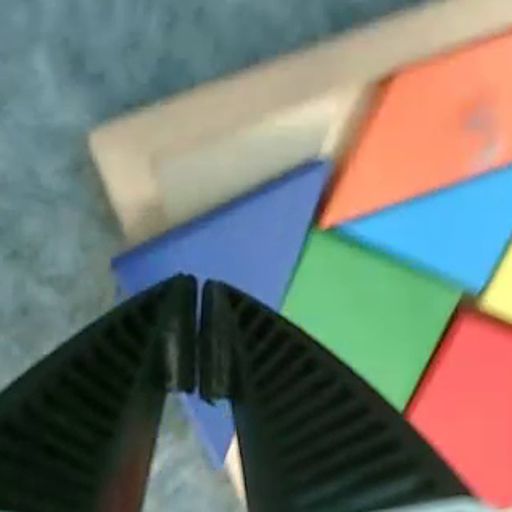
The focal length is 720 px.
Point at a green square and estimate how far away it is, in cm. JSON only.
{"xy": [367, 314], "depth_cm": 15.0}
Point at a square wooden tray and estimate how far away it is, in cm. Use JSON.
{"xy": [240, 103], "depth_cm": 14.3}
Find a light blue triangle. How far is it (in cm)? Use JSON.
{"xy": [451, 224], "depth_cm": 14.8}
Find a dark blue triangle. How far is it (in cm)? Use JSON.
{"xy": [247, 242], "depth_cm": 14.6}
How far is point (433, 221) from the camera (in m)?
0.15
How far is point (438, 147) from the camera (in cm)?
14.5
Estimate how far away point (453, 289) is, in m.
0.15
